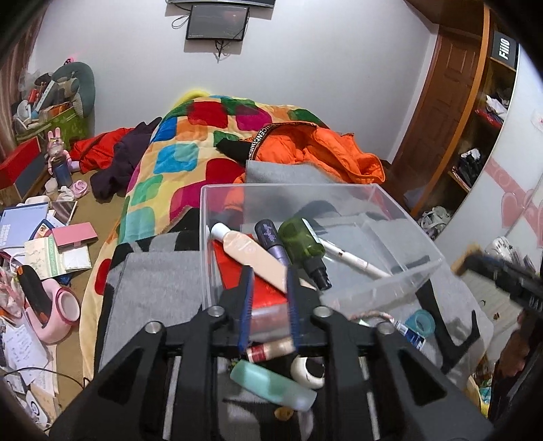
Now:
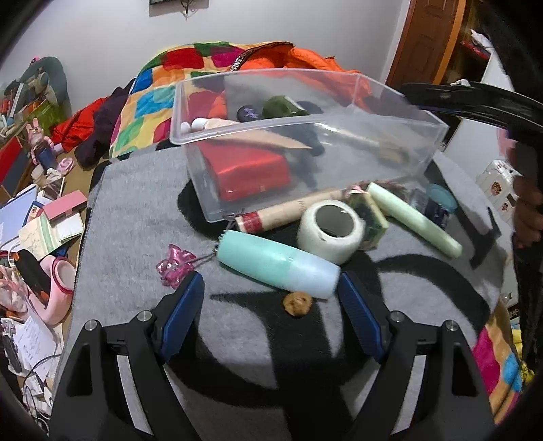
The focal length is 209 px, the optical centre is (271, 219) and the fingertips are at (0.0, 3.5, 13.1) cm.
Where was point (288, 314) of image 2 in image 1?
[277, 419]
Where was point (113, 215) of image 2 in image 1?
[137, 312]
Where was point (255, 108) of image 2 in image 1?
[273, 224]
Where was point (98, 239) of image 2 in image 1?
[122, 329]
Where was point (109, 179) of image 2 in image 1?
[131, 270]
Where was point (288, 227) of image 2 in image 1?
[285, 357]
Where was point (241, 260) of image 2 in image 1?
[248, 383]
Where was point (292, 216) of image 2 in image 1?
[290, 352]
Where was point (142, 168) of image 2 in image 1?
[162, 269]
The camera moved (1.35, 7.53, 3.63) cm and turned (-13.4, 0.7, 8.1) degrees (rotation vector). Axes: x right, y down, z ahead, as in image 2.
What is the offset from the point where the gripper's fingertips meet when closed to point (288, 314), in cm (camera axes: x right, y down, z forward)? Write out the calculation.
In image 1: (277, 419)
Lens distortion: too large to triangulate
Depth by eye ≈ 10.8 cm
Right of the camera ≈ 1.0 cm
Down from the camera ≈ 5.3 cm
From the fingertips = (right, down, depth) - fingertips = (1.0, 5.3, 10.8) - (0.0, 3.5, 13.1) = (1.0, 1.8, -2.3) cm
Is that point where the fingertips would close? maybe
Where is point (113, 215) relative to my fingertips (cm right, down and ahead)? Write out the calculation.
In image 1: (137, 312)
Lens distortion: too large to triangulate
Depth by eye ≈ 14.4 cm
Right of the camera ≈ -13.8 cm
Down from the camera ≈ -0.3 cm
From the fingertips = (right, down, depth) - fingertips = (-13.8, -0.3, 14.4) - (0.0, 3.5, 13.1) = (-13.8, -3.8, 1.3) cm
Is that point where the fingertips would close? no
